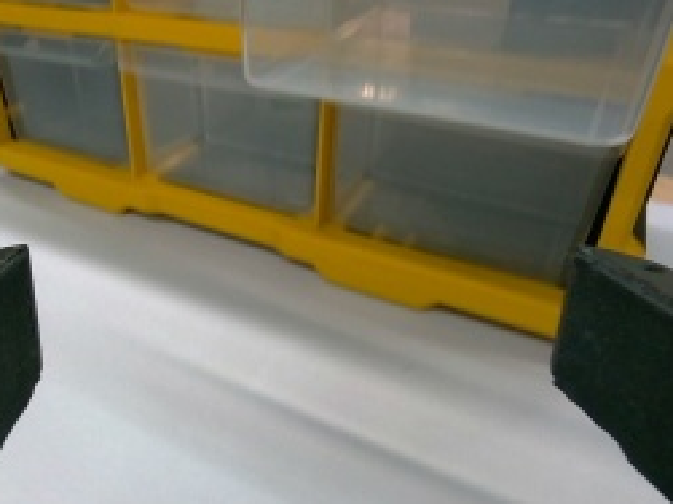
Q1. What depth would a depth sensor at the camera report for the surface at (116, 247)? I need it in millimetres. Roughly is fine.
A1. 311 mm

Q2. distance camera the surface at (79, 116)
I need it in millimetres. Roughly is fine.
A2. 336 mm

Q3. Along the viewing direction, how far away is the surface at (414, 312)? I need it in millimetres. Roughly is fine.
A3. 279 mm

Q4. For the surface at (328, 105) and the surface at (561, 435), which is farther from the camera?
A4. the surface at (328, 105)

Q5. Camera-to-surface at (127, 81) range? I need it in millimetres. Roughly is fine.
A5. 299 mm

